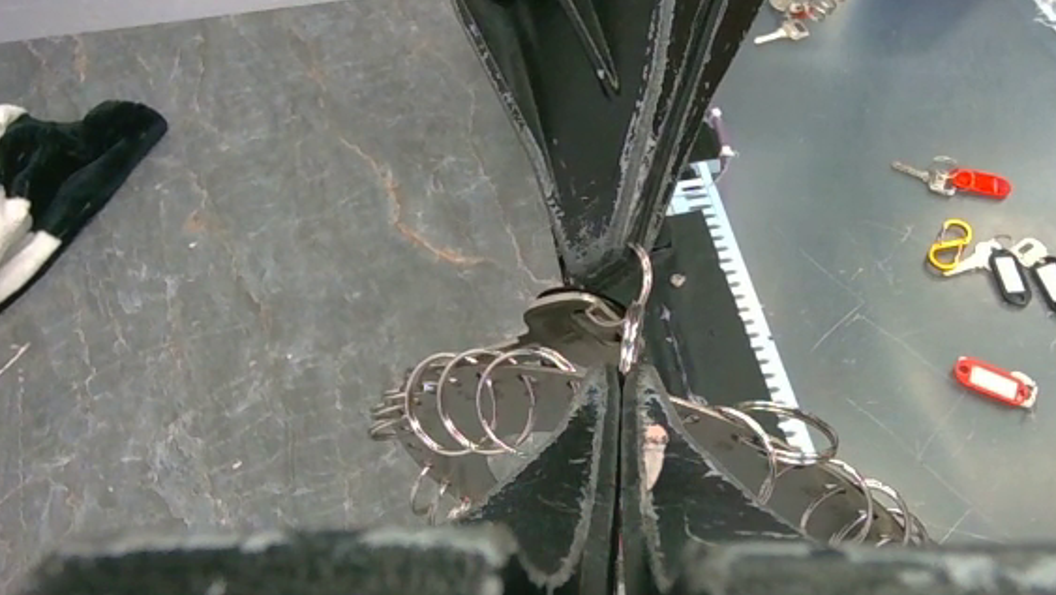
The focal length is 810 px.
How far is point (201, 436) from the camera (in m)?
0.513
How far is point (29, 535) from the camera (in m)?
0.474
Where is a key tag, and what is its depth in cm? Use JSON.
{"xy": [1002, 385], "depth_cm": 53.4}
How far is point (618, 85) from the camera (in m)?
0.163
